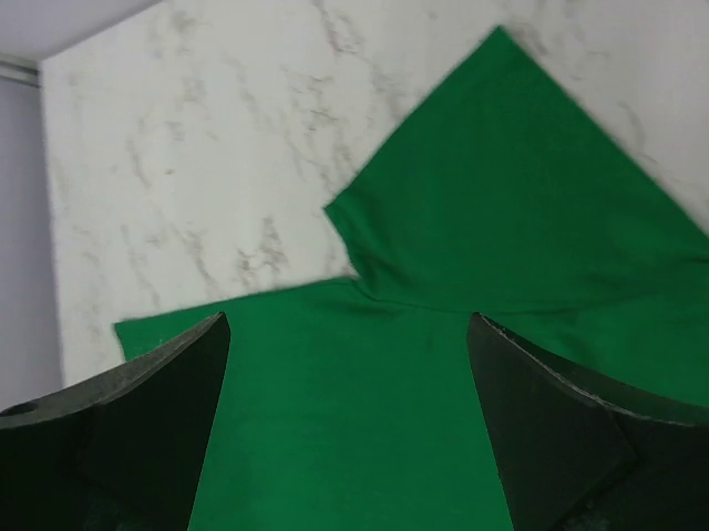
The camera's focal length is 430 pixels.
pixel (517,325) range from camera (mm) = 262
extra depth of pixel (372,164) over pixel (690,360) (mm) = 97
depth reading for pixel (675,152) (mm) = 216
